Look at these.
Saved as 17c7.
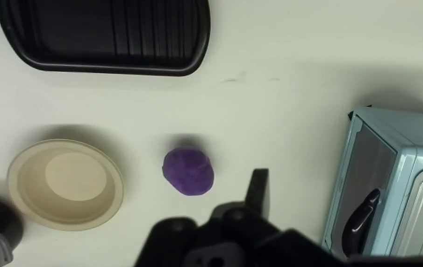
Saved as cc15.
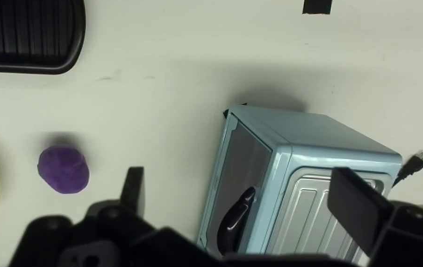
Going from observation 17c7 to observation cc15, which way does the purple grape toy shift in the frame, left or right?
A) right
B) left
B)
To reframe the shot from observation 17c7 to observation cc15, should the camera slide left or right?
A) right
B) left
A)
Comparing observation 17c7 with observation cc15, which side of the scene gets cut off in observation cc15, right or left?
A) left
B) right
A)
